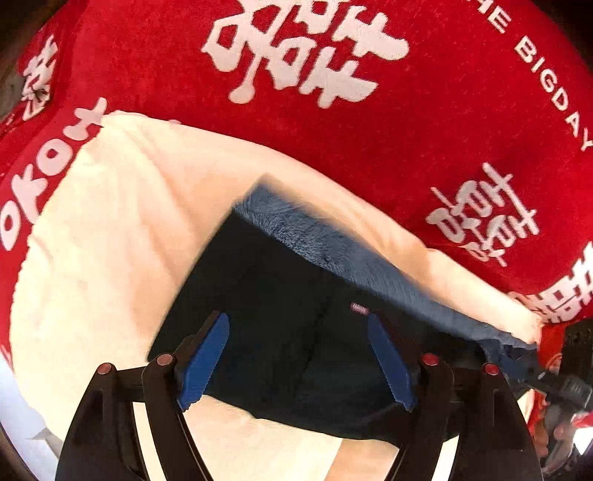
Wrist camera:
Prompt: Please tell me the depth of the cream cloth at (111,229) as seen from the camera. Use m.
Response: It's about 0.183 metres away.

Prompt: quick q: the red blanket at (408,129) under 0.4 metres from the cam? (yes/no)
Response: yes

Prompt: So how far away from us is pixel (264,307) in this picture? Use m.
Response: About 0.198 metres.

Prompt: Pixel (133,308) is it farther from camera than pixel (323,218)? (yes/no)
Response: no

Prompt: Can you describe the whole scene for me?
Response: A dark piece of fabric with a blue-grey strip along its upper edge lies on a cream cloth. Behind it is bright red fabric with white lettering and symbols. Black gripper fingers with blue pads reach in from the bottom, and another dark device with a hand near it is visible at the right.

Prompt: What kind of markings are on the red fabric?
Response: It has white Chinese-style double characters and white Latin lettering.

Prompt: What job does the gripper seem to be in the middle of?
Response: Folding or handling dark clothing

